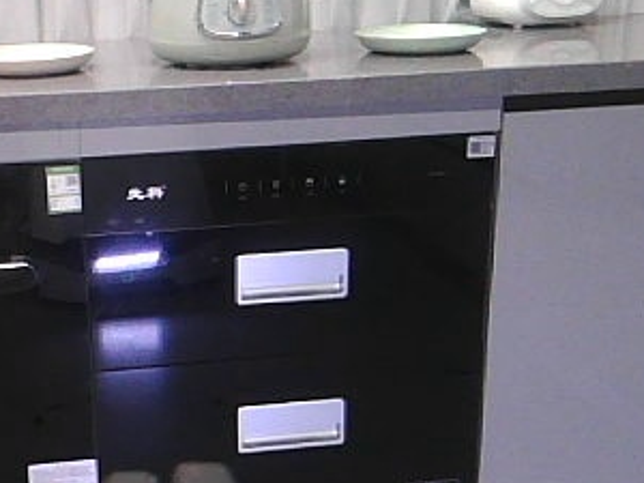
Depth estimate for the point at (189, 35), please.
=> About 1.51 metres from the camera.
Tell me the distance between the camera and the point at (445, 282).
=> It's 1.60 metres away.
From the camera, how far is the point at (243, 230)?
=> That's 1.49 metres.
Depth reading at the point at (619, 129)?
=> That's 1.59 metres.
